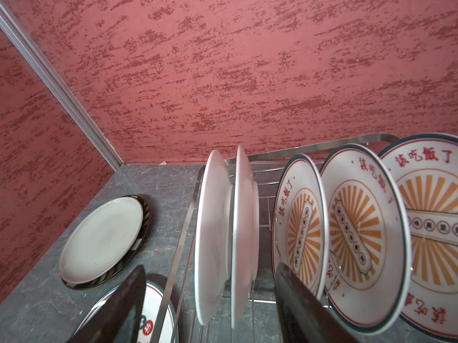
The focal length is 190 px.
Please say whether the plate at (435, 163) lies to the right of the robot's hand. Yes.
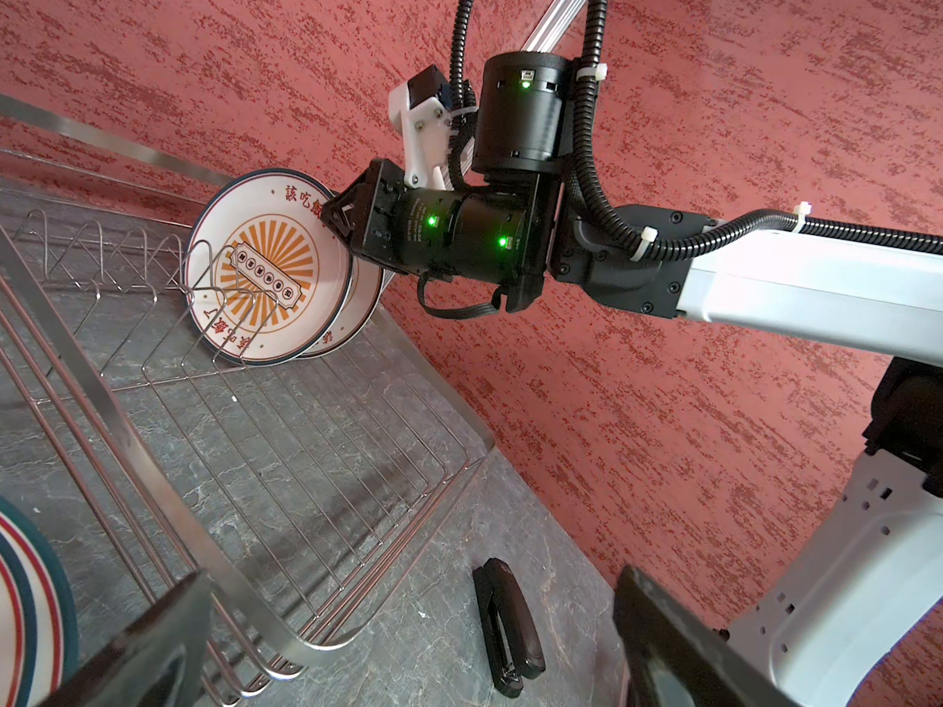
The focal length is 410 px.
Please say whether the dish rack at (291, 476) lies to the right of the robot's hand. No.
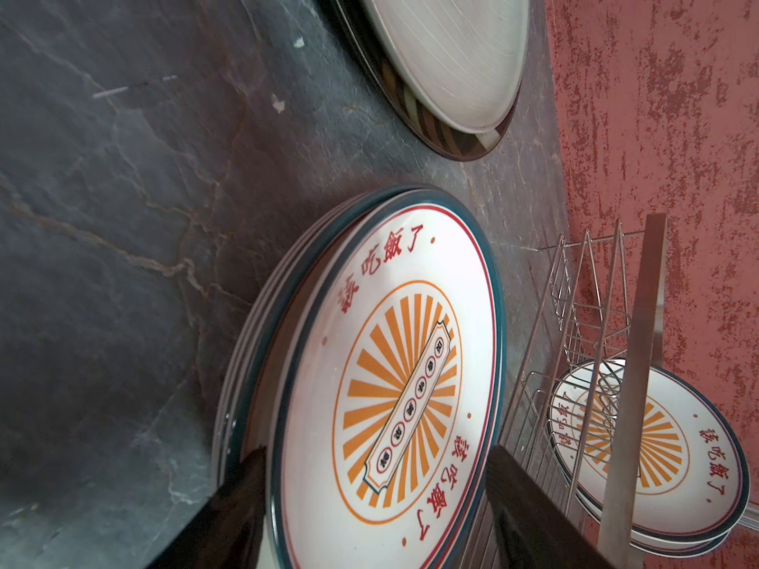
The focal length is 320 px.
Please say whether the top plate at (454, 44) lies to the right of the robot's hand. Yes.
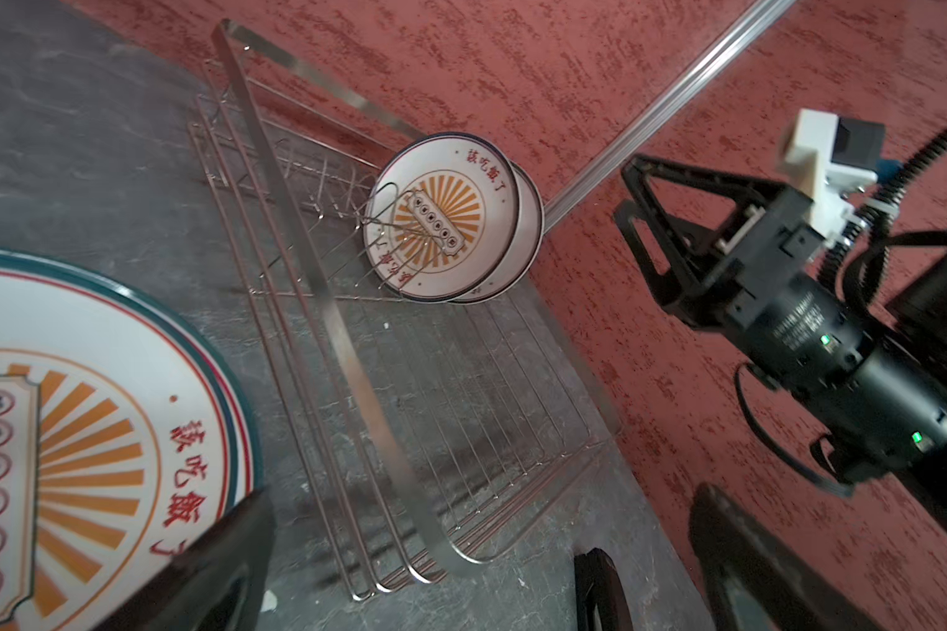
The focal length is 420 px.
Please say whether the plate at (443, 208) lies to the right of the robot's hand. No.
